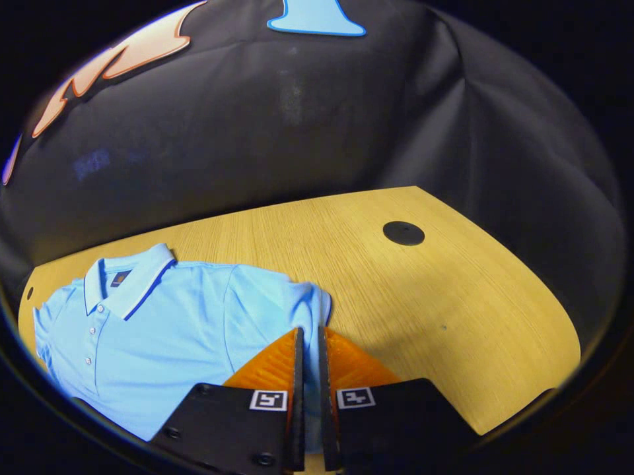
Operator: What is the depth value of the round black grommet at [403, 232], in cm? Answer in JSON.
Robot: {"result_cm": 24.9}
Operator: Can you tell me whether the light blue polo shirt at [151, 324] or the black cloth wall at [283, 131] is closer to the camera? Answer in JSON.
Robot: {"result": "light blue polo shirt"}
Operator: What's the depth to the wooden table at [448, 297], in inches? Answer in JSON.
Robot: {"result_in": 6.3}
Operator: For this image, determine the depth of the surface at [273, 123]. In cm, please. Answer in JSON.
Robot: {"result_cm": 25.4}
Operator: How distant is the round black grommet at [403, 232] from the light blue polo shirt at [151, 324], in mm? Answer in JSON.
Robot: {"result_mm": 307}
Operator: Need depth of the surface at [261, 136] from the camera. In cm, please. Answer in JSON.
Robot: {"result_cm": 26.1}
